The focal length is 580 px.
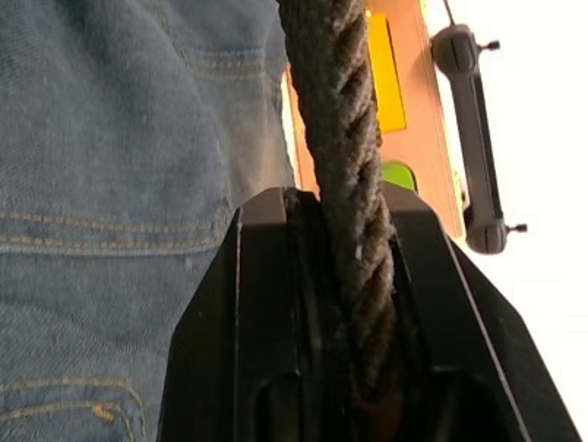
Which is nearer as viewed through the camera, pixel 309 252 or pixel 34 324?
pixel 309 252

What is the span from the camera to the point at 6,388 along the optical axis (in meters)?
0.124

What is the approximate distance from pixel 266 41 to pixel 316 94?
1.048 feet

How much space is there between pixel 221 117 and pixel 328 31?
22.1 cm

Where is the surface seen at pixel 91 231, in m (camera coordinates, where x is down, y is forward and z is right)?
(0.003, 0.161, -0.057)

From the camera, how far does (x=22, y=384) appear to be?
128mm

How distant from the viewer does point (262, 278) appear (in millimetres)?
66

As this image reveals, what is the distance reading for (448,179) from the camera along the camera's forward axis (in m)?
0.469

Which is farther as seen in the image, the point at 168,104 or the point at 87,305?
the point at 168,104

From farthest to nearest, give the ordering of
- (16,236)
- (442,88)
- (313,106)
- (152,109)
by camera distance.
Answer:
(442,88) → (152,109) → (16,236) → (313,106)

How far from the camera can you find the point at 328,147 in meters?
0.063

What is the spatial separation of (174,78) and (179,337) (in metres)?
0.179

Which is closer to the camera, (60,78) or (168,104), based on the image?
(60,78)

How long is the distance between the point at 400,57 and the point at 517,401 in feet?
1.510

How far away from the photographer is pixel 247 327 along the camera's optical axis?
0.061m

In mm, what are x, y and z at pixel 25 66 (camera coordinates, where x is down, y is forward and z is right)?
(-39, 140, -68)

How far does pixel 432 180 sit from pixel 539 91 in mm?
223

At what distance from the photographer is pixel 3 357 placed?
124 mm

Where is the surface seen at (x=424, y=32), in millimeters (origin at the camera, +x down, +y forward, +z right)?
(-159, 477, 111)

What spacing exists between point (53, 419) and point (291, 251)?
97 mm

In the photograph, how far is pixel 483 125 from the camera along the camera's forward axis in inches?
18.42

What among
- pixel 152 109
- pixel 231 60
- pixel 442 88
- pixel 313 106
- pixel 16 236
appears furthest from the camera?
pixel 442 88

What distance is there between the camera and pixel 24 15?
0.469ft
